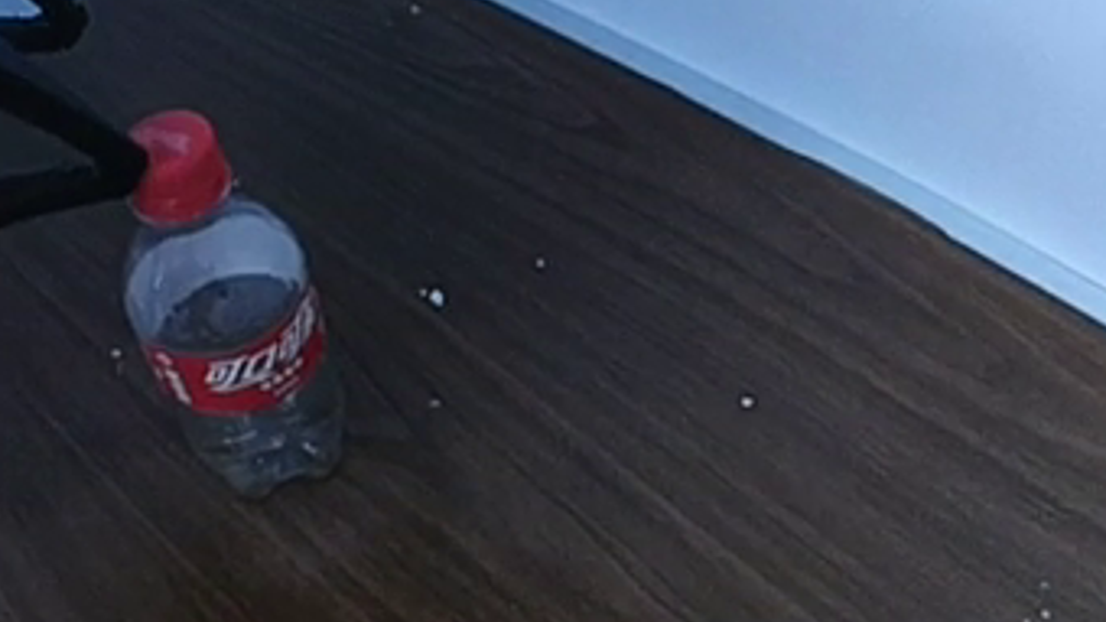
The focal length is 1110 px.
To photograph it on a seamless paper sweep, which of the bottle at x=222, y=301 or the red cap at x=187, y=183 would need the longer sheet? the bottle
Is there more horizontal room between the bottle at x=222, y=301 and the left edge of the photo than between it and the right edge? no
